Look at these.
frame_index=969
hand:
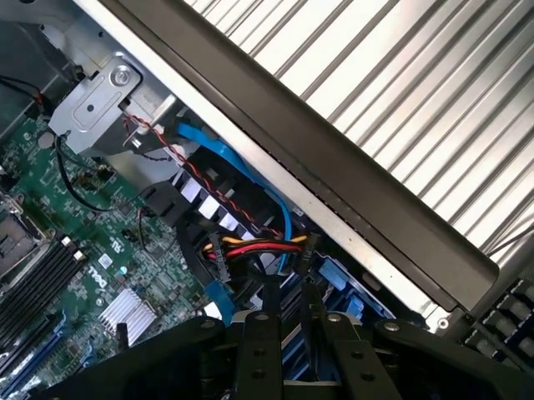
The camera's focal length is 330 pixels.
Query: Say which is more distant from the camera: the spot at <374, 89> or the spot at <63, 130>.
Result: the spot at <374, 89>
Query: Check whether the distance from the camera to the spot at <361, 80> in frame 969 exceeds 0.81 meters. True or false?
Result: false
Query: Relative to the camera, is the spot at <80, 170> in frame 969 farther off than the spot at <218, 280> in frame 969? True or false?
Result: true
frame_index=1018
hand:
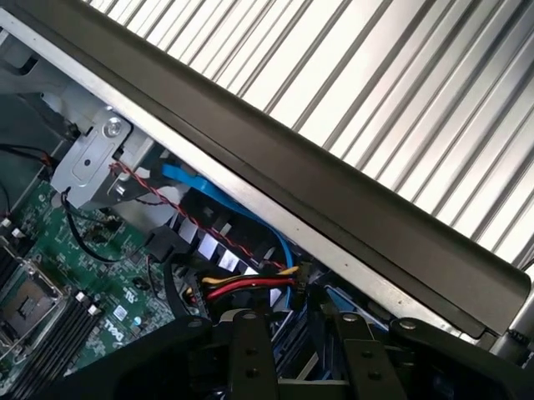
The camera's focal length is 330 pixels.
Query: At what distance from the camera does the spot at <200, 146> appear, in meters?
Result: It's 0.182 meters away.
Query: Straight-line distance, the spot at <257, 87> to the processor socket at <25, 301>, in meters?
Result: Straight line: 0.358 meters.
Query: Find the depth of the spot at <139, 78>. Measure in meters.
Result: Approximately 0.198 meters.
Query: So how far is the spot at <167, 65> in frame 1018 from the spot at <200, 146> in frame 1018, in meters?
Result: They're about 0.060 meters apart.
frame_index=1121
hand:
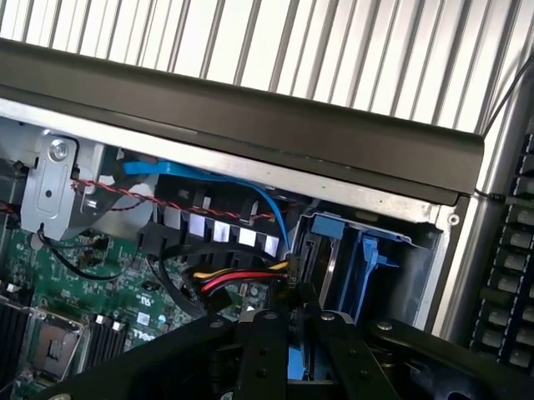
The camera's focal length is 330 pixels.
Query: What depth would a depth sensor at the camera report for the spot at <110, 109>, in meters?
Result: I'd estimate 0.184 meters.
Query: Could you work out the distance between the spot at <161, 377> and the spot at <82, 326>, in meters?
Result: Best guess: 0.344 meters.
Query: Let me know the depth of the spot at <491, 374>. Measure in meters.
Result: Estimated at 0.080 meters.
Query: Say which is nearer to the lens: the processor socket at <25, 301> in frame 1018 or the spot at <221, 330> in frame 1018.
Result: The spot at <221, 330> in frame 1018, it seems.
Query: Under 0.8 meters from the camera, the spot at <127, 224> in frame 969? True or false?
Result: true
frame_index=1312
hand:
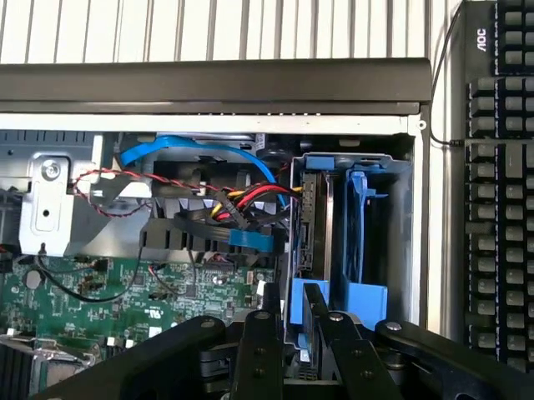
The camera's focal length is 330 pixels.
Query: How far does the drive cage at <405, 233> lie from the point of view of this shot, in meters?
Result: 0.208 meters.
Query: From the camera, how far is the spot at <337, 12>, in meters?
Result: Estimated at 0.373 meters.
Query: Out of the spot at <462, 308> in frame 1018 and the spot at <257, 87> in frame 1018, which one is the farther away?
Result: I think the spot at <257, 87> in frame 1018.
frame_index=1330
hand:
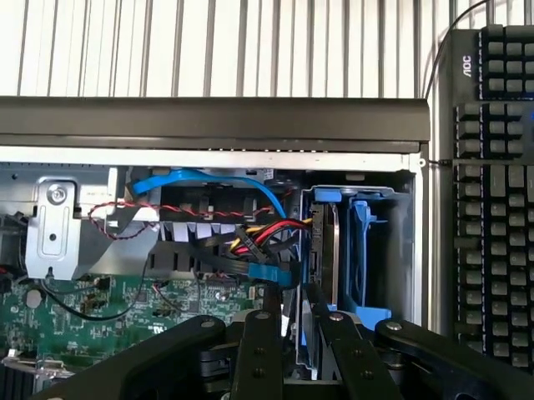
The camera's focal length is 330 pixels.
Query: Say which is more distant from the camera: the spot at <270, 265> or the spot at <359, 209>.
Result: The spot at <359, 209> sits farther back.
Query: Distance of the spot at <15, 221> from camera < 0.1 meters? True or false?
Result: false
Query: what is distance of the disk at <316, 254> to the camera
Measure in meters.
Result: 0.213 meters, roughly.
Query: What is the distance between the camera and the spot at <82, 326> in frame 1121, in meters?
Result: 0.363 meters.
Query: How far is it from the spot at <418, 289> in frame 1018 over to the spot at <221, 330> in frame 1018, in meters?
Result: About 0.091 meters apart.
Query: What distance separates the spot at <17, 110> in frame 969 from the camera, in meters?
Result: The spot at <17, 110> in frame 969 sits about 0.363 meters away.
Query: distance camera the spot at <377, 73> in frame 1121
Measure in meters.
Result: Around 0.328 meters.
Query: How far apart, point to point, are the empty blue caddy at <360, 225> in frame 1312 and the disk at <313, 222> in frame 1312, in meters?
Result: About 0.040 meters, straight-line.
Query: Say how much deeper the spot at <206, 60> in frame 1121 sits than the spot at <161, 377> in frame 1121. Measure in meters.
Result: Something like 0.275 meters.
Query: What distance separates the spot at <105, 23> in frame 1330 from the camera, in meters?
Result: About 0.409 meters from the camera.
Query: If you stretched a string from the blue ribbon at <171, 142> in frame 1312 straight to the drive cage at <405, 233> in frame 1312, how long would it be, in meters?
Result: Around 0.158 meters.
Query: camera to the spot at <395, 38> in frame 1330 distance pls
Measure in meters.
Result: It's roughly 0.383 meters from the lens.
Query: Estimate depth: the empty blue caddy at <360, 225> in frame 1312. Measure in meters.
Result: I'd estimate 0.218 meters.
